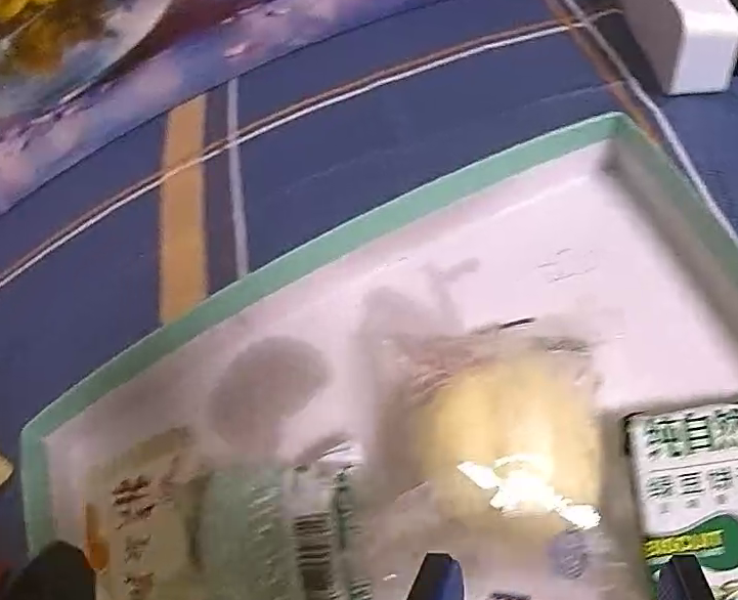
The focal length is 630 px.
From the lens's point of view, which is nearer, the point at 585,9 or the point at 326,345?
the point at 326,345

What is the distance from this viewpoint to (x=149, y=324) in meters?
0.299

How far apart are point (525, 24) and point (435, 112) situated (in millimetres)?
84

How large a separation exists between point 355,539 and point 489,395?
6.0 centimetres

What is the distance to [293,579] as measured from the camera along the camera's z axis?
0.183 meters

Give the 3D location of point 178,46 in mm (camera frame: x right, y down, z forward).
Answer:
(-127, -158, 361)

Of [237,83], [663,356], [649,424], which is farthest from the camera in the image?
[237,83]

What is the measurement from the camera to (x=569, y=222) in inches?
9.79

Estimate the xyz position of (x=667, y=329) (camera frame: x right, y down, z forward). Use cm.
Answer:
(10.9, 0.9, 21.2)

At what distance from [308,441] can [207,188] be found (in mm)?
164

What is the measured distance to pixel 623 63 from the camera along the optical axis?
293 mm

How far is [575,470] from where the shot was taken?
6.43 inches

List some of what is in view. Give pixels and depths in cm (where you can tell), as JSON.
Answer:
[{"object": "green biscuit packet", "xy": [702, 494], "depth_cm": 15.7}, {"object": "green-and-white packet", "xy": [267, 555], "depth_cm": 18.8}, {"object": "clear-wrapped yellow bun", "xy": [503, 442]}, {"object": "white box", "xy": [671, 2], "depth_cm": 24.4}]

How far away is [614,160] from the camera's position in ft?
0.824

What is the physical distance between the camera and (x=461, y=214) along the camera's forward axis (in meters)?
0.257

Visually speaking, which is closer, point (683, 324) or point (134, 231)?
point (683, 324)

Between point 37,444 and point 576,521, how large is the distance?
234mm

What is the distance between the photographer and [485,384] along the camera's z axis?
0.180 m
